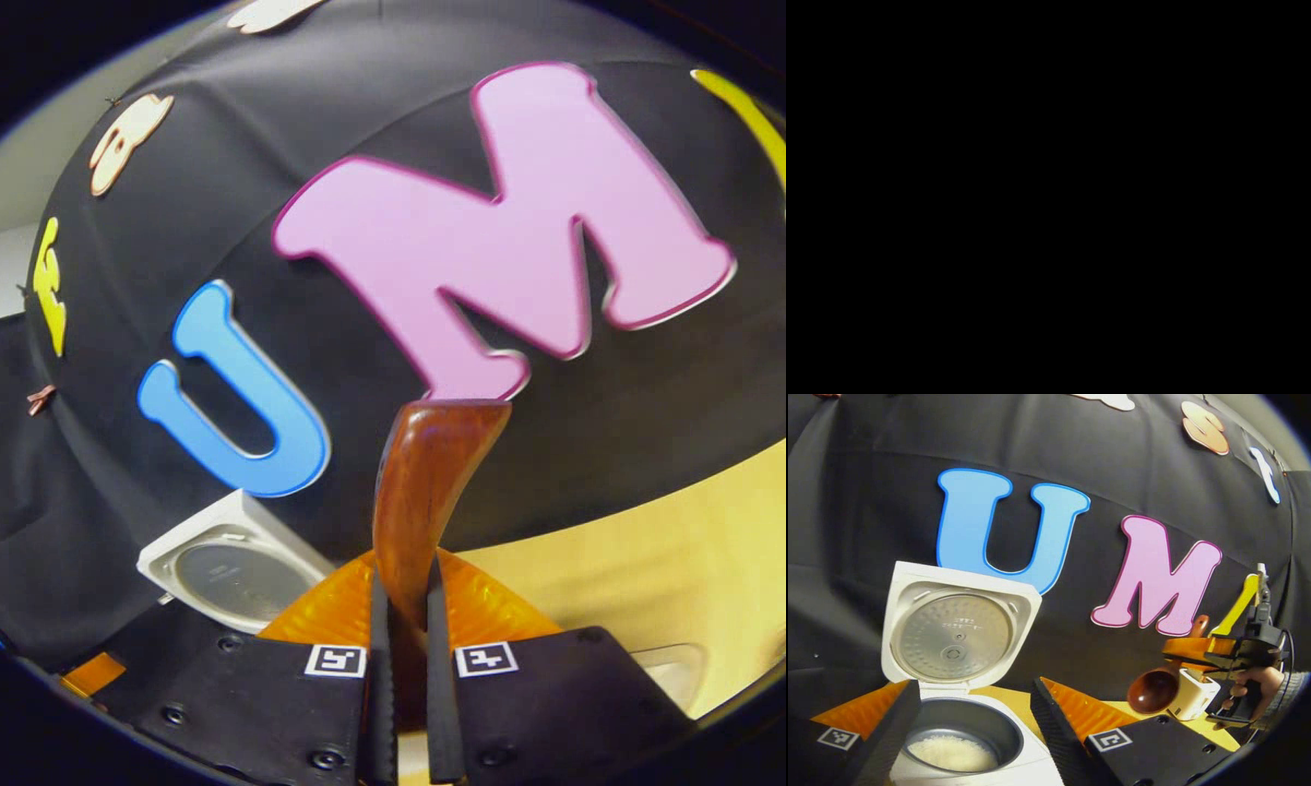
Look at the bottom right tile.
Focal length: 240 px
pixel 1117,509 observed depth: 50.6 centimetres.
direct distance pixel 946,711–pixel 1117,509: 59.0 centimetres.
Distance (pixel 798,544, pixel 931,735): 62.4 centimetres.
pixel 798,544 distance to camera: 34.1 centimetres.
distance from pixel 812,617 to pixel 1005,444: 72.9 centimetres.
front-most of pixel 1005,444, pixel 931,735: Pixel 931,735.
